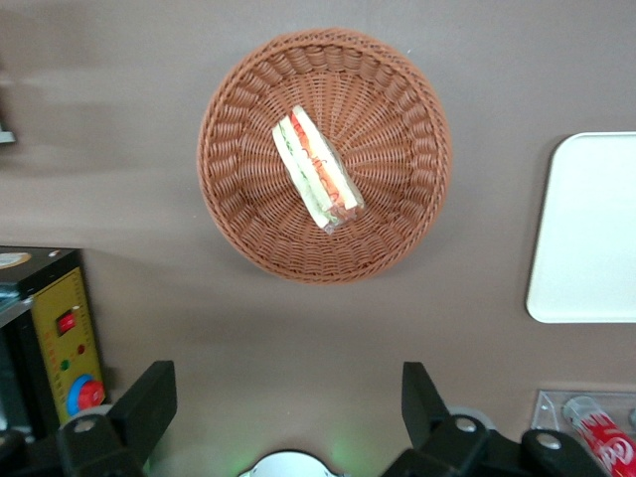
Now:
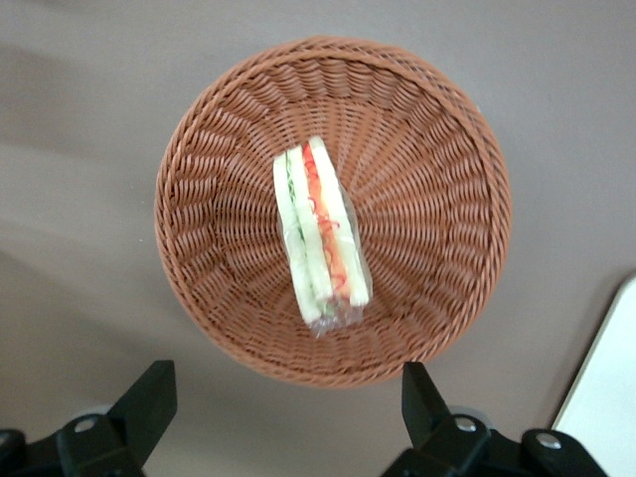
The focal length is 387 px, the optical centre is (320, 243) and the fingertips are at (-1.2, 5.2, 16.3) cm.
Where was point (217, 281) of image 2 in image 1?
[256, 229]
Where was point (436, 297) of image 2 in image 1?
[414, 197]
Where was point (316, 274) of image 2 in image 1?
[319, 196]
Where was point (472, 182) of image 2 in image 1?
[415, 107]
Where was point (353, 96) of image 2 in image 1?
[315, 69]
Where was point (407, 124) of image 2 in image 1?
[359, 78]
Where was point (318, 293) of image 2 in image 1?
[323, 207]
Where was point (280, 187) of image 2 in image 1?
[281, 148]
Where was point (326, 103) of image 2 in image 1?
[297, 80]
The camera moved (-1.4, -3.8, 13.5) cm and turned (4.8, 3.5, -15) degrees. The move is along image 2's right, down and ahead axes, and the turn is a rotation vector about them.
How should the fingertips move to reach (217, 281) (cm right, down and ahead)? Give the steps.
Same point in image 1: (256, 229)
Lens distortion: small
Without the rotation = (256, 229) rotated by (-4.8, -3.5, 15) degrees = (233, 242)
Disparity in y = 242 - 281 = -39 px
Pixels from centre = 242 - 243 = -1 px
Depth = (focal length · move down - pixels from centre · move ahead) / disparity = (387 · (-3.8) - (-1) · 13.5) / (-39) = (-1470.6 - (-13.5)) / (-39) = -1457.1 / (-39) = 37.4 cm
Right of the camera = (x - centre x) · depth / focal length = (217 - 320) · 37.4 / 387 = -10.0 cm
Down from the camera = (y - centre y) · depth / focal length = (281 - 243) · 37.4 / 387 = 3.7 cm
From the fingertips = (right, down, depth) - fingertips = (-10.0, 3.7, 37.4) - (-1.2, 5.2, 16.3) = (-8.8, -1.5, 21.1) cm
Would closing now pinch that exact spot? no
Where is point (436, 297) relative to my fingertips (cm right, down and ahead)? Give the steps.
Same point in image 1: (414, 197)
Lens distortion: small
Without the rotation = (414, 197) rotated by (-4.8, -3.5, 15) degrees = (394, 252)
Disparity in y = 252 - 297 = -45 px
Pixels from centre = 252 - 243 = 9 px
Depth = (focal length · move down - pixels from centre · move ahead) / disparity = (387 · (-3.8) - 9 · 13.5) / (-45) = (-1470.6 - 121.5) / (-45) = -1592.1 / (-45) = 35.4 cm
Right of the camera = (x - centre x) · depth / focal length = (436 - 320) · 35.4 / 387 = 10.6 cm
Down from the camera = (y - centre y) · depth / focal length = (297 - 243) · 35.4 / 387 = 4.9 cm
From the fingertips = (right, down, depth) - fingertips = (10.6, 4.9, 35.4) - (-1.2, 5.2, 16.3) = (11.8, -0.3, 19.1) cm
Would closing now pinch that exact spot? no
